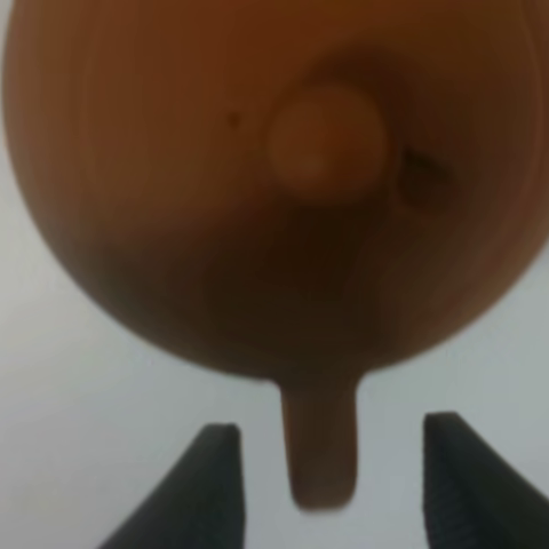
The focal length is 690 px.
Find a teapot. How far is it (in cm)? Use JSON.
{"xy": [300, 170], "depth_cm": 14.4}
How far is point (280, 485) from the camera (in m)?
0.18
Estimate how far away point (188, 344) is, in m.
0.16
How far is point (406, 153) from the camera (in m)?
0.14
